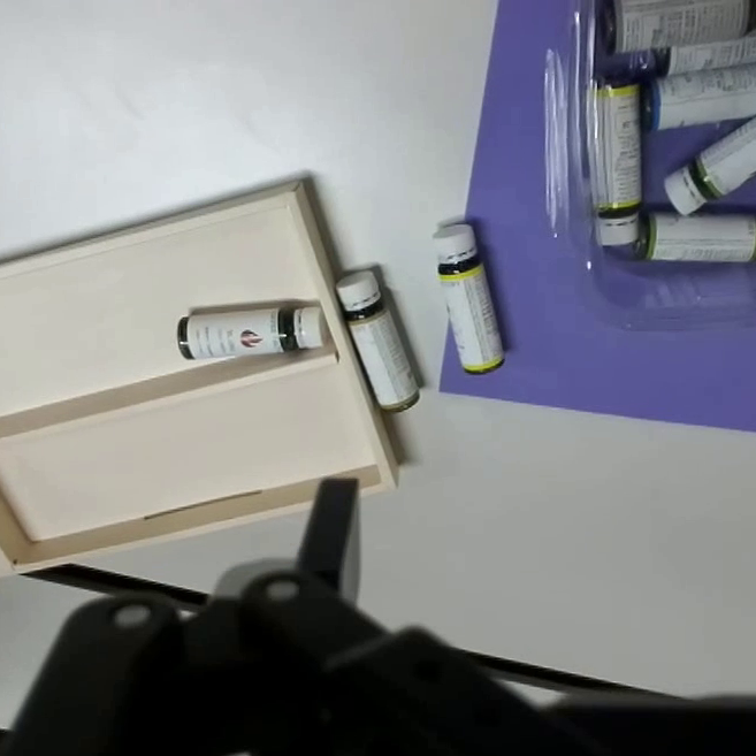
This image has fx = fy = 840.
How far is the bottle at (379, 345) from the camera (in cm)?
46.9
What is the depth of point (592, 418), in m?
0.500
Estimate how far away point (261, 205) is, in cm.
42.0
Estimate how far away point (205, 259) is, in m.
0.456
